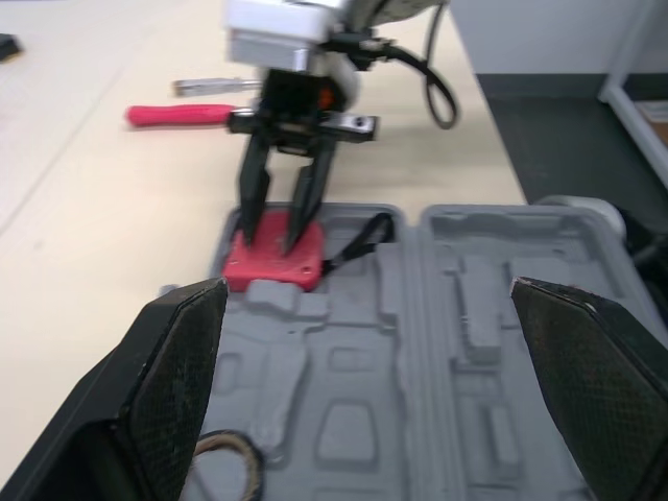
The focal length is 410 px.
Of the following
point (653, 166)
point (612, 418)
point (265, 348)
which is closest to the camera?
point (612, 418)

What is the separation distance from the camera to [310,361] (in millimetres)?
218

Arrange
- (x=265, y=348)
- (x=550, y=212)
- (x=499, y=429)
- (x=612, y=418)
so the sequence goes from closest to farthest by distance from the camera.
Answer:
(x=612, y=418)
(x=499, y=429)
(x=265, y=348)
(x=550, y=212)

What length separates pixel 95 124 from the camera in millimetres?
391

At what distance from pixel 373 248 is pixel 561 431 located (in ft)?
0.606

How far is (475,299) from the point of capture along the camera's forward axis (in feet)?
0.740

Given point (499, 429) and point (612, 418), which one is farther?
point (499, 429)

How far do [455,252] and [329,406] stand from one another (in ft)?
0.399

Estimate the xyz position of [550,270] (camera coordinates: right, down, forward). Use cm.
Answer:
(12.3, 1.1, 23.5)

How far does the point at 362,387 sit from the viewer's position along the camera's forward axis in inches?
8.17

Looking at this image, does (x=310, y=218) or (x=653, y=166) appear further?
(x=653, y=166)

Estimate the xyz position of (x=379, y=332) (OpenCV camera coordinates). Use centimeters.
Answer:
(2.4, 4.5, 22.7)

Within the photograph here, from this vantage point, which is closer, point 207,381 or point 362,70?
point 207,381

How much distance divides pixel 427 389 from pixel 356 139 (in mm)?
139

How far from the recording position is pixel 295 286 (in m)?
0.241

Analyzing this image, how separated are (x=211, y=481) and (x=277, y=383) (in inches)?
2.01

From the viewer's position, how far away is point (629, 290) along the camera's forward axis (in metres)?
0.222

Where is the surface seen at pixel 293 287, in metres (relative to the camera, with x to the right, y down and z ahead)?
(-0.025, 0.021, 0.240)

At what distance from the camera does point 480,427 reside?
189 millimetres

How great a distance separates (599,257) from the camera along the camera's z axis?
0.243 meters

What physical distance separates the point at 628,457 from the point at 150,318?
80 mm

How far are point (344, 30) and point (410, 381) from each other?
0.554 feet

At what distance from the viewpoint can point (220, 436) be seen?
0.622ft
